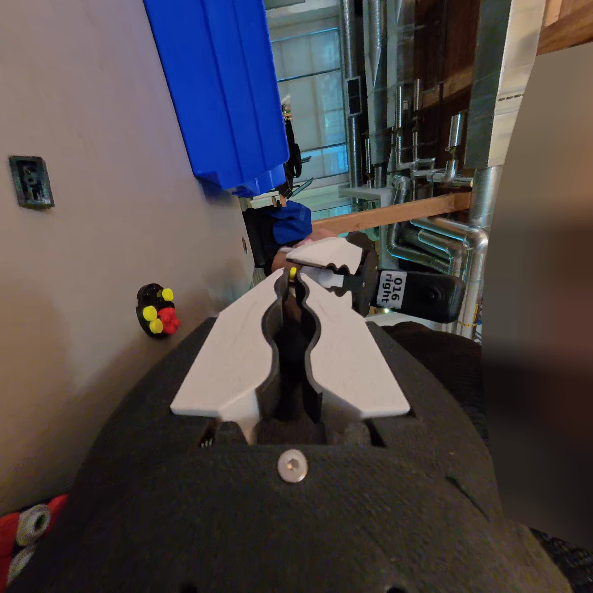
Which is the more faraway one, pixel (90, 446) or the grey table at (96, 160)? Answer in a sentence.
When pixel (90, 446) and the grey table at (96, 160) are compared by camera distance, the farther is the grey table at (96, 160).

Find the depth of pixel (128, 260). Tell me briefly.
Looking through the camera, pixel (128, 260) is about 13.2 cm away.

From this vantage point, how far off is pixel (356, 12)? Tell me briefly.
Measured from the camera, pixel (356, 12) is 481.7 cm away.

Give me the depth of pixel (182, 398). Tell me briefly.
The z-distance from the camera to pixel (182, 398) is 6.7 cm.

Tell me the distance from the camera to pixel (291, 460). Tell me briefly.
The depth of pixel (291, 460) is 5.2 cm.

what is distance of pixel (185, 141) to the camera
Tell me briefly.
Pixel (185, 141) is at a depth of 25.3 cm.

For this image, is pixel (148, 48) less than 9.5 cm away from the camera?
no

